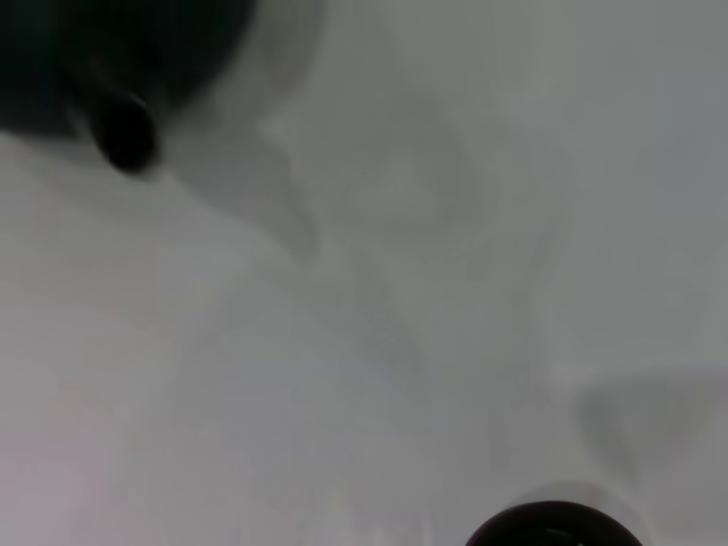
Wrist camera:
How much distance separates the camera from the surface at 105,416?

227 millimetres

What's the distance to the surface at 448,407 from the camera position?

232 millimetres

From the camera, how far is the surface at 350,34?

272 millimetres

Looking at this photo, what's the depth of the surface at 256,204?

251 millimetres

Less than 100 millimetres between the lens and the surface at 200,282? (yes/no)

no

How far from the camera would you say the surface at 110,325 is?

236 millimetres

